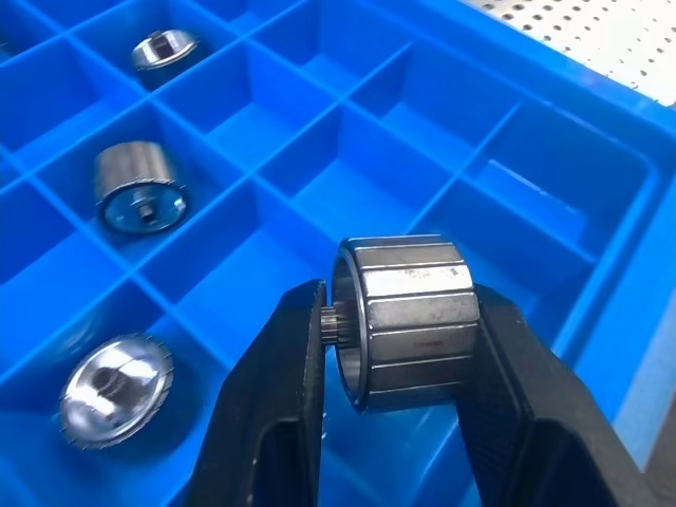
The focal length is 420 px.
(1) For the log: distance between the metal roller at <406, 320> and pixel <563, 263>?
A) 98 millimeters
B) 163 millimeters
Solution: A
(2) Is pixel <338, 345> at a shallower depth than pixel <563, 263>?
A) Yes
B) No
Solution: A
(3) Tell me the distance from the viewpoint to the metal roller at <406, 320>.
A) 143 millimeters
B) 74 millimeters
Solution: B
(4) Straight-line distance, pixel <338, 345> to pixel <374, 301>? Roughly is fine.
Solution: 21 millimeters.
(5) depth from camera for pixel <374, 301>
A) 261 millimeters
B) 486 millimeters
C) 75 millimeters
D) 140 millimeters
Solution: C
